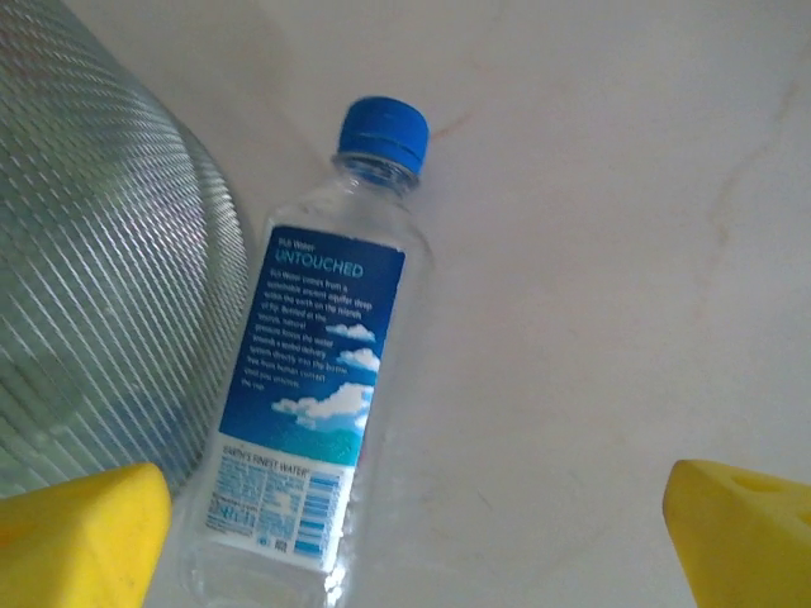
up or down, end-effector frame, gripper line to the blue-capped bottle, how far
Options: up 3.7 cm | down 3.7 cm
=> down 3.7 cm
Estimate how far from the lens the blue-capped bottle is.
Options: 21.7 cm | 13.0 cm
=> 13.0 cm
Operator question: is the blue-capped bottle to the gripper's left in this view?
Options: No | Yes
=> Yes
